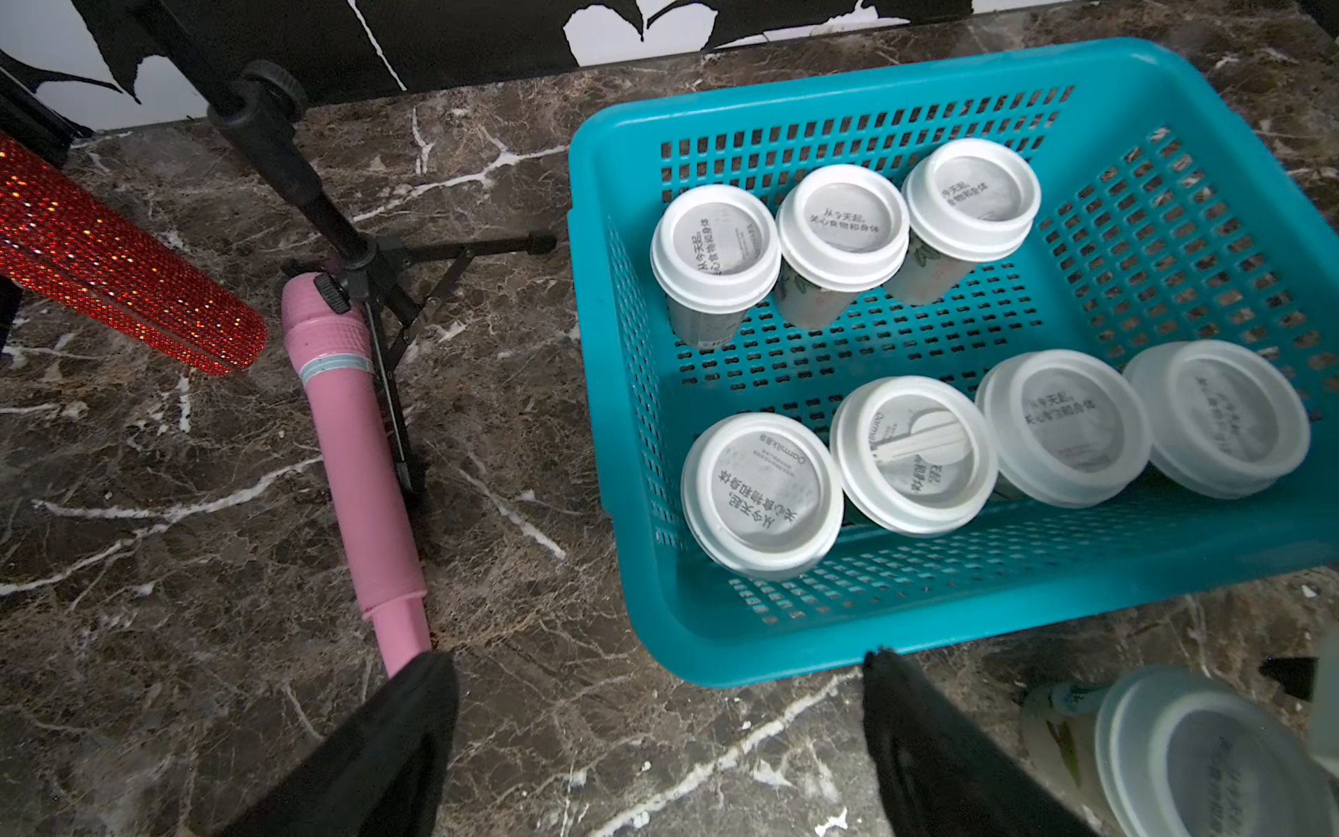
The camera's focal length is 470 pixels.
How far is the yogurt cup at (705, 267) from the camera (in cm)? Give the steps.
Actual size ≈ 6.6 cm
Edges: (659, 284), (778, 241)
Size in pixels = √((778 − 659)² + (284 − 241)²) = 127 px
Distance = focal length × actual size / size in pixels = 470 × 6.6 / 127 = 24.4 cm
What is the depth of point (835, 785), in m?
0.234
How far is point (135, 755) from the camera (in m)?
0.239
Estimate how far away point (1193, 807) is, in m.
0.168
